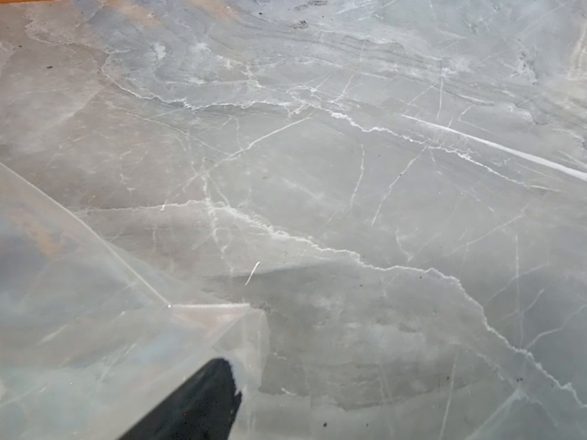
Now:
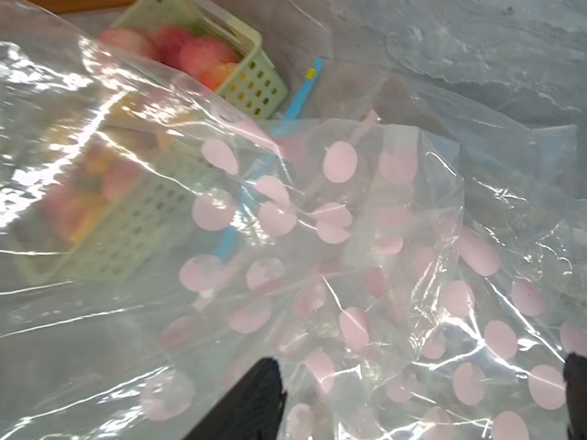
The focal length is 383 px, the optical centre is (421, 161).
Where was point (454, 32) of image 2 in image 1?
[217, 47]
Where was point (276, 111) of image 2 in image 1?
out of view
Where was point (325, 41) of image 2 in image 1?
out of view
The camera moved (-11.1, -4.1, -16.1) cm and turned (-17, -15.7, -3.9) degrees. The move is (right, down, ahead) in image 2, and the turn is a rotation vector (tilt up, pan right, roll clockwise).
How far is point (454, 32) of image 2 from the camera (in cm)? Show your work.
Match in image 1: (217, 47)
Lens distortion: small, but non-square pixels can throw off triangulation
Depth by eye ≈ 46.4 cm
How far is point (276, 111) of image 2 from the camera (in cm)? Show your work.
Match in image 1: out of view, so can't triangulate
Depth by eye ≈ 46.8 cm
